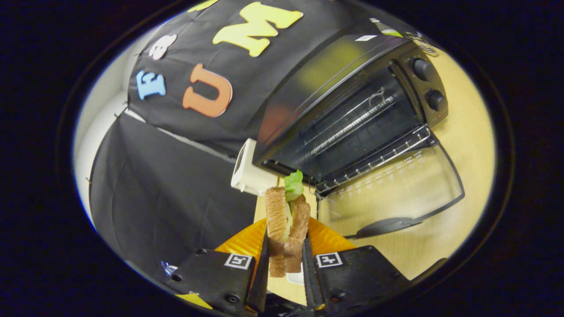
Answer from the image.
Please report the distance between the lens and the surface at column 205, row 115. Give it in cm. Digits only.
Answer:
67.1
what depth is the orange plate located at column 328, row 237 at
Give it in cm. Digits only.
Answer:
9.2
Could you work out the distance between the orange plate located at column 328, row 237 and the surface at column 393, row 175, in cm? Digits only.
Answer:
21.6
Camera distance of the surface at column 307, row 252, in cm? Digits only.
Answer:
7.6
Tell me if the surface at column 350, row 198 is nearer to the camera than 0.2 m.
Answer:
no
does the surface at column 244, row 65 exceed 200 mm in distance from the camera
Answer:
yes
